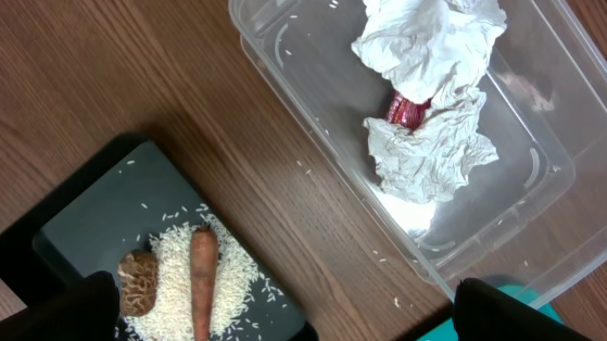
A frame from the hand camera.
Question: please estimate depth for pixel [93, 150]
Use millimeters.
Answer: 333 millimetres.

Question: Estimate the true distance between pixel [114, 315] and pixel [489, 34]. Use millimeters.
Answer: 325 millimetres.

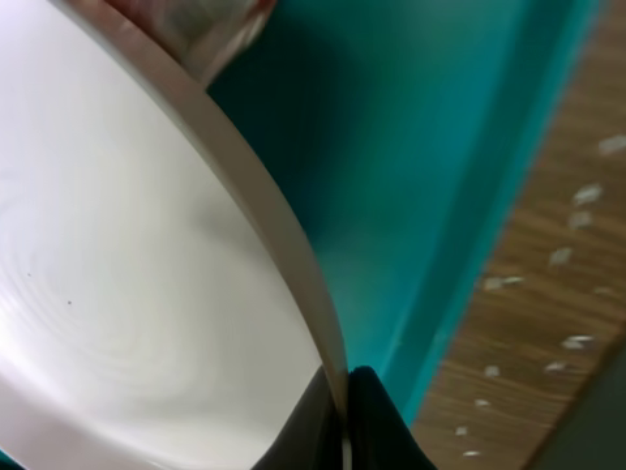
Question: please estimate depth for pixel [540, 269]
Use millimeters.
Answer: 171 millimetres.

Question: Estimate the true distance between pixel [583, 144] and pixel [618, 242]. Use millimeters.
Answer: 47 millimetres.

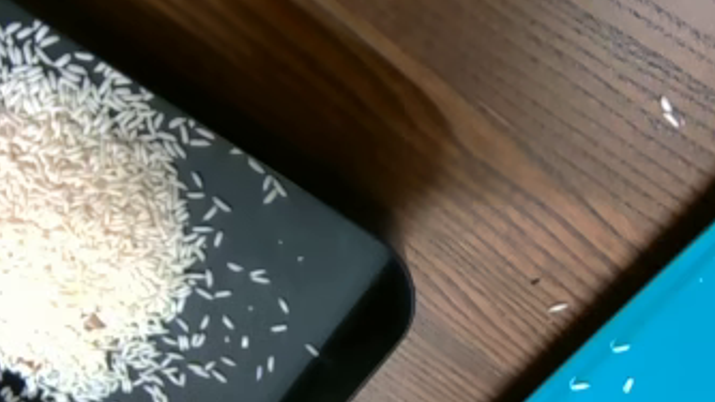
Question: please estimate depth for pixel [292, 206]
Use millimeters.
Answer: 241 millimetres.

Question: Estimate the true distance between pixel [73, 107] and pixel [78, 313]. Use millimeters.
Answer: 78 millimetres.

